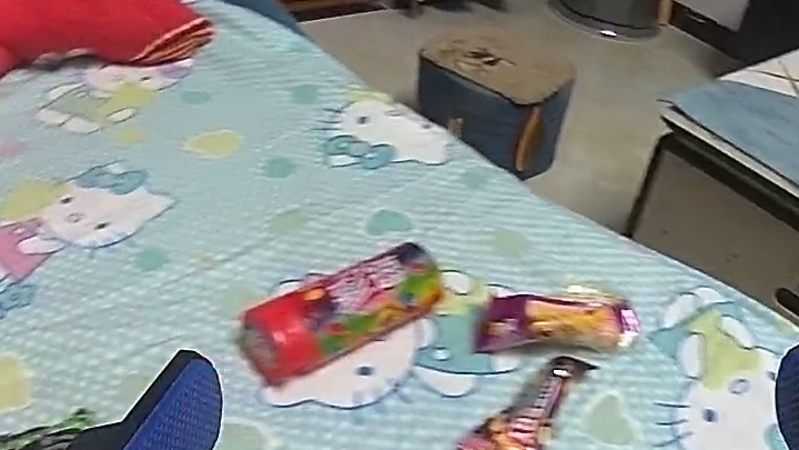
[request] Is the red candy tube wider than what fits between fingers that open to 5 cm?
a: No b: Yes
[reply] a
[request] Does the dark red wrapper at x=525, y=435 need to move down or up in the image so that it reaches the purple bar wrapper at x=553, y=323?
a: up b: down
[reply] a
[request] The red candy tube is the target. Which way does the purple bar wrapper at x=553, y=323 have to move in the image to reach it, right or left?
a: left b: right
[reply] a
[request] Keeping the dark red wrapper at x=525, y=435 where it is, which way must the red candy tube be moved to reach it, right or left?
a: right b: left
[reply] a
